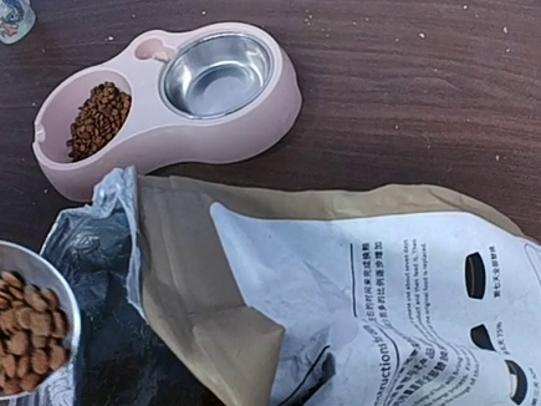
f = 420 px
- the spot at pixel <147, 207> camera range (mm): 136
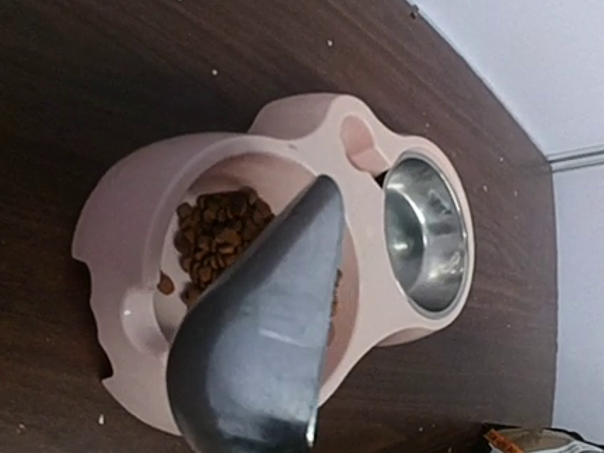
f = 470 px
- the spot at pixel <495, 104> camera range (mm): 606
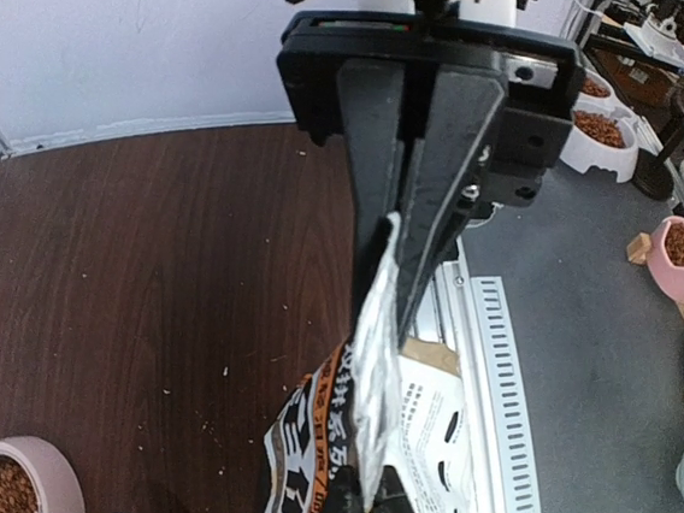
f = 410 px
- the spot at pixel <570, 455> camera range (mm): 347
